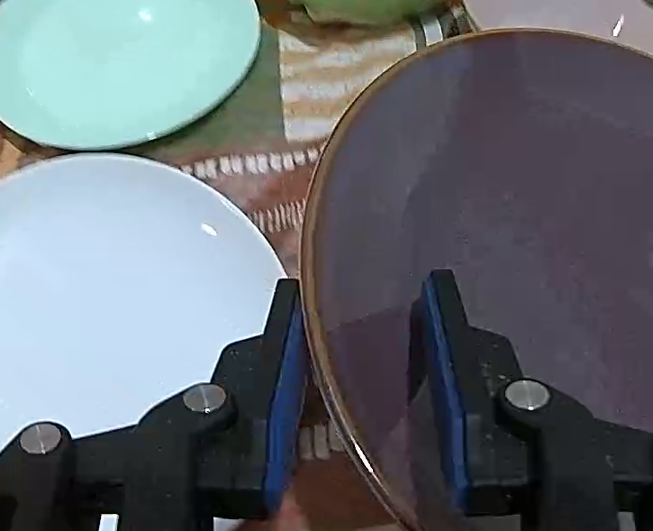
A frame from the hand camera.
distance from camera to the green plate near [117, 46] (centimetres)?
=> 31.4 cm
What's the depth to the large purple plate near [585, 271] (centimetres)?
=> 14.9 cm
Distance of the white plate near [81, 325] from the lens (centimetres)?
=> 23.5 cm
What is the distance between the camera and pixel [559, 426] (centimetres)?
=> 7.2 cm
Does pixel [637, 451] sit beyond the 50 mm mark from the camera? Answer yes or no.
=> yes
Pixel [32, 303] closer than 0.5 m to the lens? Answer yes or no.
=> yes
